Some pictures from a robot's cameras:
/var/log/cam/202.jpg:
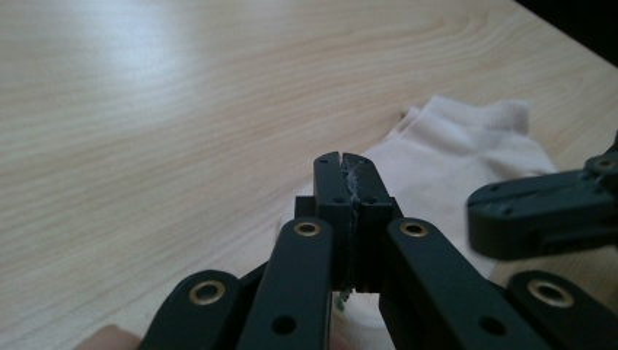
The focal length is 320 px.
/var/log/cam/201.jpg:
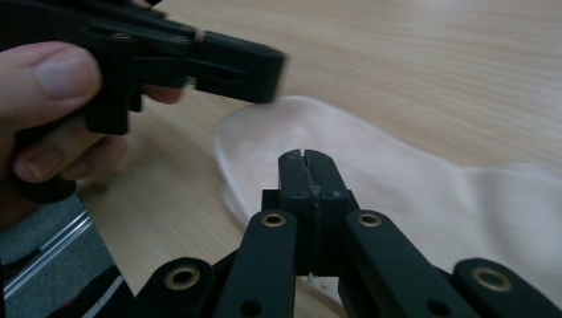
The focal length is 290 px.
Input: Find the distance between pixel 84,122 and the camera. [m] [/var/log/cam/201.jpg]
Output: Around 0.142 m.
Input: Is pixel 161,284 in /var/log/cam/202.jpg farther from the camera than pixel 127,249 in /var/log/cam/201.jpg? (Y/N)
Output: N.
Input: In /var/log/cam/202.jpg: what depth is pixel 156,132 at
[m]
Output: Around 0.156 m.
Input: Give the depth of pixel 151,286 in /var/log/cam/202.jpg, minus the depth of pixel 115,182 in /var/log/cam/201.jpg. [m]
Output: -0.082 m.
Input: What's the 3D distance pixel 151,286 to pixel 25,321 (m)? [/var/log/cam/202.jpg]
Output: Around 0.036 m.
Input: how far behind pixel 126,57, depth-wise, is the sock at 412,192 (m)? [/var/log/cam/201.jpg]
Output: Around 0.030 m.
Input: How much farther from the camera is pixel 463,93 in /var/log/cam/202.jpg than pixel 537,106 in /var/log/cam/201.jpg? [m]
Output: 0.106 m.
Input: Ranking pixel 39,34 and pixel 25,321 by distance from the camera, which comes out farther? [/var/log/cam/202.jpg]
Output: Pixel 39,34.
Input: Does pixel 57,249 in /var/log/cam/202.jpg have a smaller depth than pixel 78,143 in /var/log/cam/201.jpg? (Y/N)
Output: Y.
